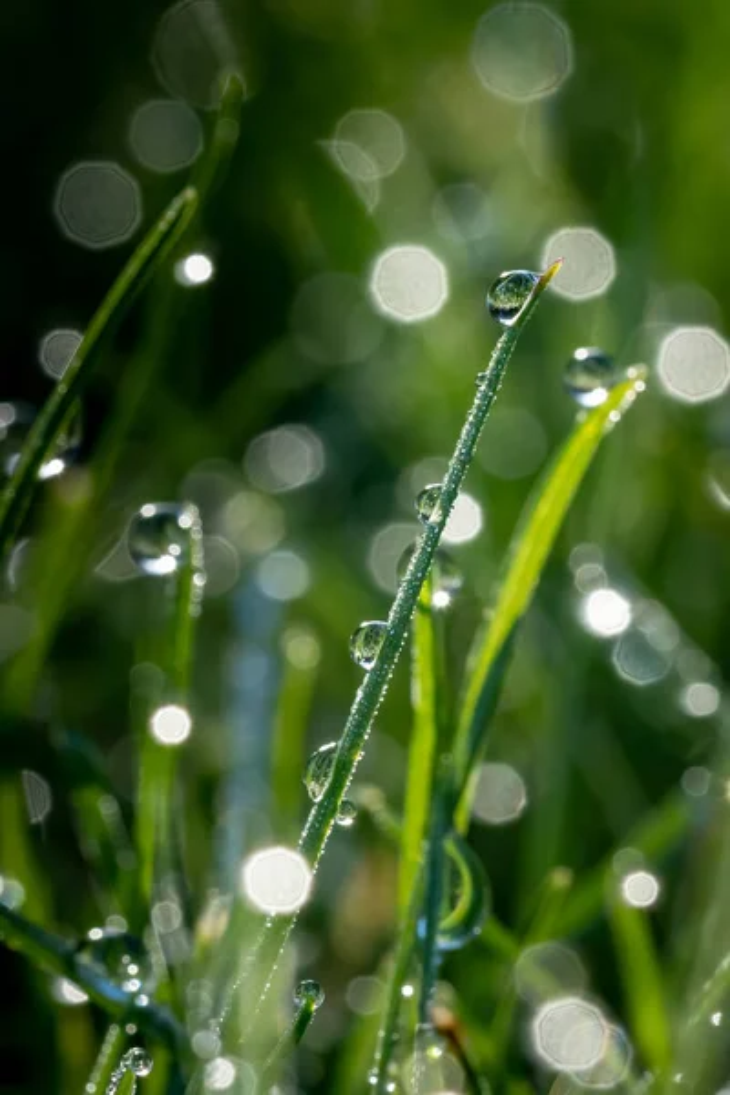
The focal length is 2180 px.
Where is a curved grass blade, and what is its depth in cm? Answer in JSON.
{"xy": [528, 573], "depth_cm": 7.9}
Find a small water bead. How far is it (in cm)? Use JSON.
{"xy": [161, 535], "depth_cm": 8.7}
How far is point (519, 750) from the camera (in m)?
0.109
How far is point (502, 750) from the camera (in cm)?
10.9
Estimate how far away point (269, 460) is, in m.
0.125
